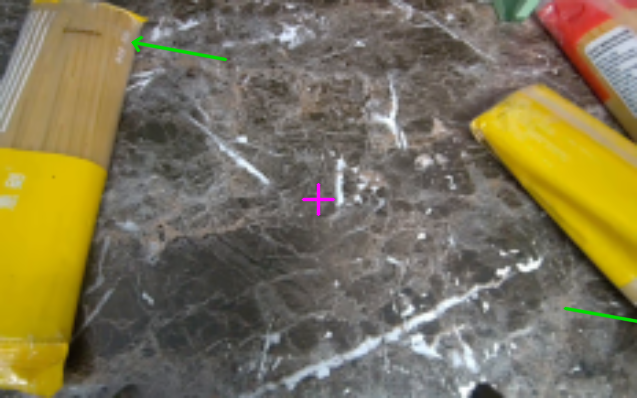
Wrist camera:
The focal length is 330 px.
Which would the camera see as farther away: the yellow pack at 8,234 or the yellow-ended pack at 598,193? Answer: the yellow-ended pack
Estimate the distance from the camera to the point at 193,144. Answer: around 25.3 cm
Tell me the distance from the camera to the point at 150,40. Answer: around 28.9 cm
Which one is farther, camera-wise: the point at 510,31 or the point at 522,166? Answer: the point at 510,31
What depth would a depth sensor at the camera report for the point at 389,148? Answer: around 27.2 cm
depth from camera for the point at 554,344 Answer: around 22.5 cm
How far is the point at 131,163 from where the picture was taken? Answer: around 24.2 cm
